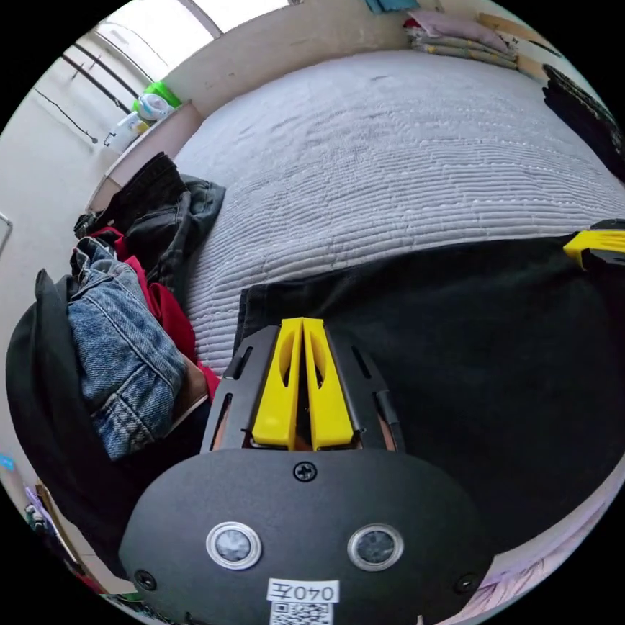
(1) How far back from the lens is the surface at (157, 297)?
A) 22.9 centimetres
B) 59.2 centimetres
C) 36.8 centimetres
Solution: A
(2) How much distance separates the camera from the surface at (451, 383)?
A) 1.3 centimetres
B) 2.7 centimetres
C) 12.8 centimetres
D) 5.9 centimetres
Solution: C
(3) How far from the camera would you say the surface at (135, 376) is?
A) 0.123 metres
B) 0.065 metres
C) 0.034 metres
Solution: A
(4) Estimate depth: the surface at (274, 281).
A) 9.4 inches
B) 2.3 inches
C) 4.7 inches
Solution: A
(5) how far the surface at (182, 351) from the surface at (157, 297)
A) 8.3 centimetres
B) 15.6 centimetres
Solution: A
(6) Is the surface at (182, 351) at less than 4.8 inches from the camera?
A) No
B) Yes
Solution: A
